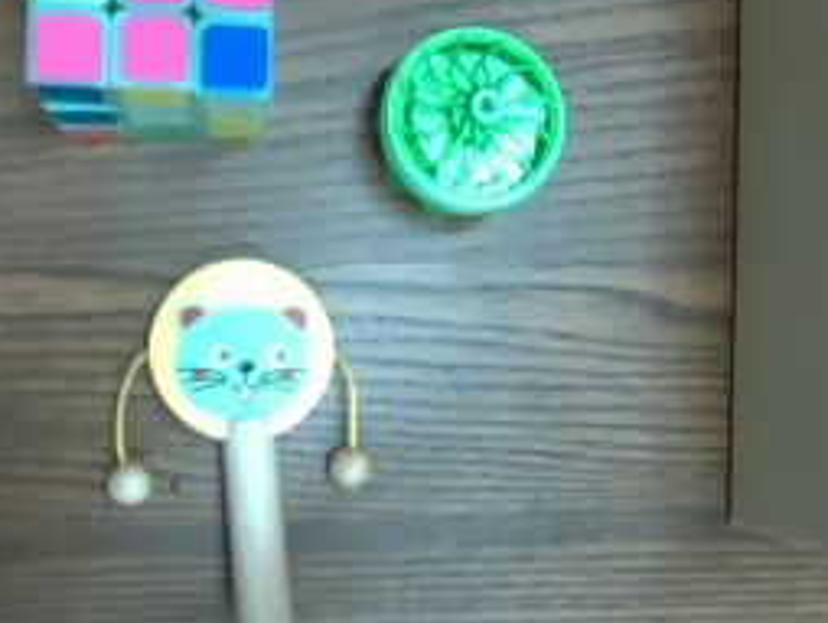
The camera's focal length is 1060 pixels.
1. Relative to the camera, where is the green round toy? Axes are x forward, y left, z up; units are cm.
(29.4, -1.8, 6.5)
2. Relative to the camera, where is the small cat-face rattle drum? Axes are x forward, y left, z up; units are cm.
(29.3, 4.6, -0.8)
